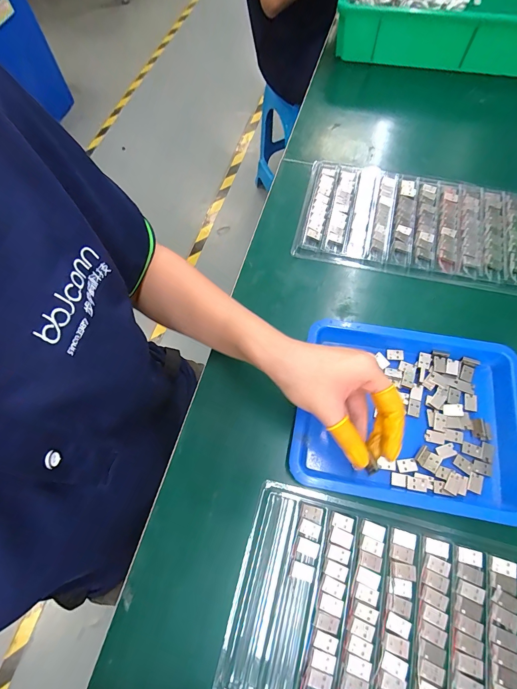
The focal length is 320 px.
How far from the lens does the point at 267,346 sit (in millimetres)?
263

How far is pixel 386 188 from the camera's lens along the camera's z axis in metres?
0.453

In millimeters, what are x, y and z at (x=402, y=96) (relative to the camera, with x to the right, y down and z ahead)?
(247, -419, 565)

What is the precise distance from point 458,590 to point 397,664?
77 mm

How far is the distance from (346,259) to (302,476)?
10.71 inches

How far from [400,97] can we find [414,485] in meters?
0.622

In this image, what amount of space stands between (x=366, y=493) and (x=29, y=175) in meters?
0.332

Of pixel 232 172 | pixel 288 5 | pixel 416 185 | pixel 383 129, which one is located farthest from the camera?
pixel 232 172

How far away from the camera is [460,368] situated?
338 mm

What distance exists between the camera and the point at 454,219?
42.3cm

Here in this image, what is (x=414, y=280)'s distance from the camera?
39.6 cm

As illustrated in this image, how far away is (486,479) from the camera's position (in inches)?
11.36

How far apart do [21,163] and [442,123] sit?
585 mm

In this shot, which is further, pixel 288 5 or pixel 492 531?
pixel 288 5

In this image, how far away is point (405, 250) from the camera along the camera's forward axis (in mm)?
411

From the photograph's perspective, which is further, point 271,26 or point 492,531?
point 271,26

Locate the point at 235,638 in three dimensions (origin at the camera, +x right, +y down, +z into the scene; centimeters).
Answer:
(-1.9, 24.9, 25.7)

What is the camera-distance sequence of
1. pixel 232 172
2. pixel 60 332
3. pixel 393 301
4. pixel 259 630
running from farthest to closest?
pixel 232 172 → pixel 393 301 → pixel 259 630 → pixel 60 332

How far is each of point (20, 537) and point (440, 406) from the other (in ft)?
1.157

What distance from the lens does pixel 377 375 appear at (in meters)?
0.243

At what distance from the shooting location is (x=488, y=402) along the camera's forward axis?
31.8cm

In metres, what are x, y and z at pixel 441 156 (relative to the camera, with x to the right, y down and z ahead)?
(0.280, -0.283, 0.497)

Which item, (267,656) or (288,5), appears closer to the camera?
(267,656)
